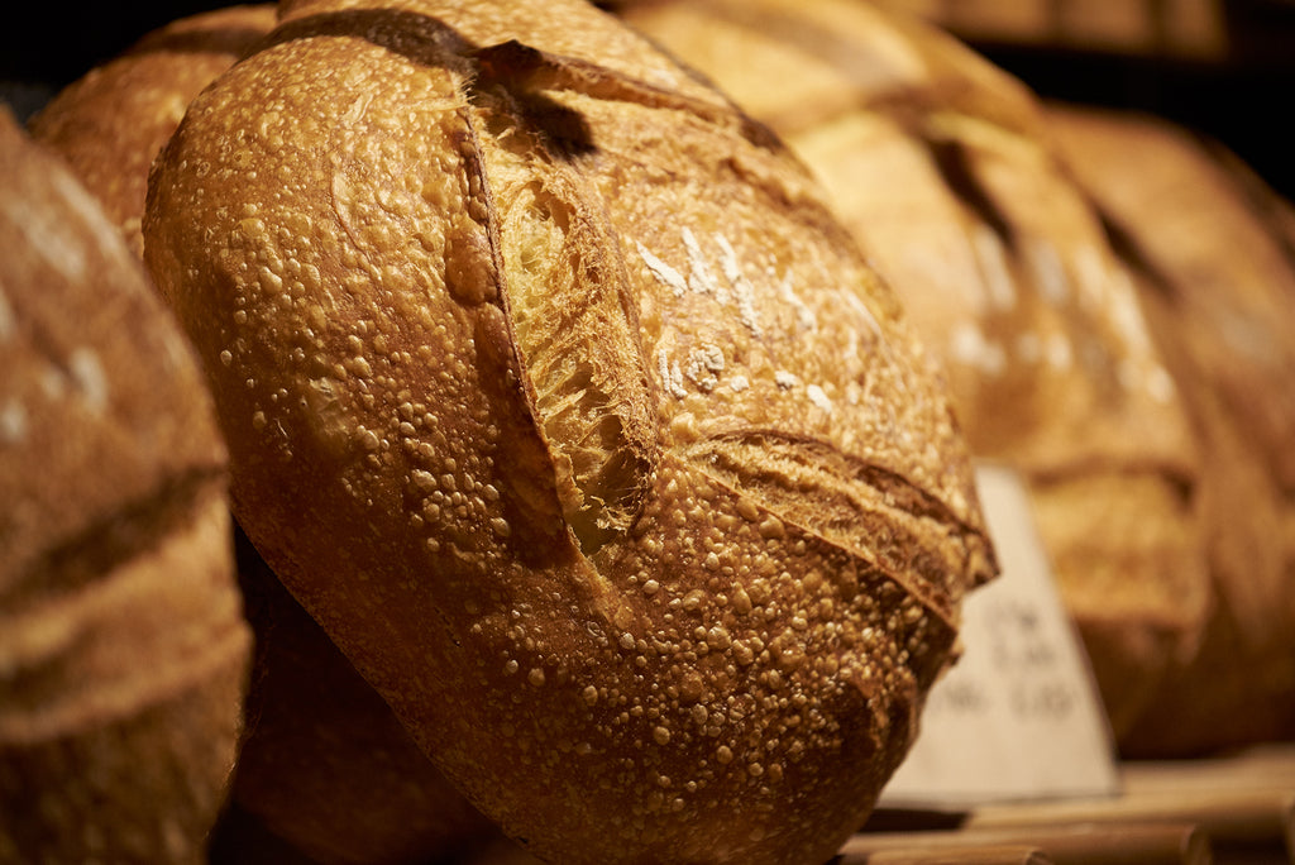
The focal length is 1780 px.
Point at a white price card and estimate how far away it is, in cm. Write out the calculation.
Pixel: (1012, 686)
Edges: (1002, 802), (1019, 478)
Size in pixels = sqrt((1019 - 1002)^2 + (802 - 478)^2) = 324 px
Actual size ≈ 9.5 cm
Depth = focal length * actual size / size in pixels = 1780 * 9.5 / 324 = 52.2 cm
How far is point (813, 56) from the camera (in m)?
0.60
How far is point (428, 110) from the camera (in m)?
0.38
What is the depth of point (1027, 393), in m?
0.58
